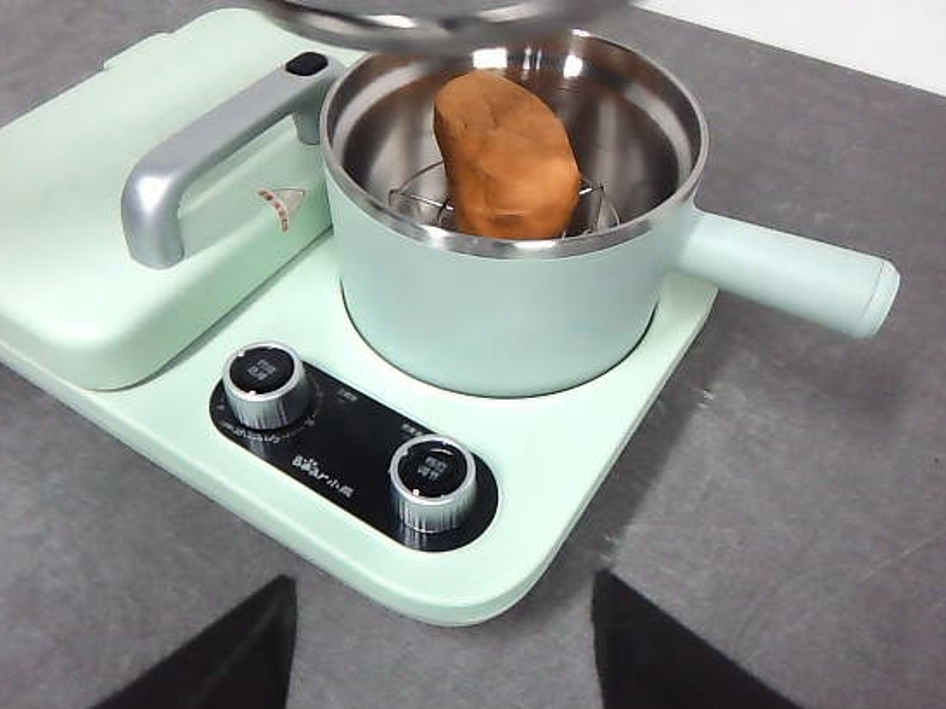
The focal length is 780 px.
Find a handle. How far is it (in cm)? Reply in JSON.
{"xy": [294, 90], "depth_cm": 35.7}
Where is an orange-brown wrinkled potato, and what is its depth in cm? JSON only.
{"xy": [514, 173], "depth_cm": 31.4}
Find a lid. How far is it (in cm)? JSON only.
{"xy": [424, 26], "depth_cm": 26.9}
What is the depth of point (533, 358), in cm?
32.5
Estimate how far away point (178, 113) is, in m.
0.415
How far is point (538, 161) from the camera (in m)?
0.316
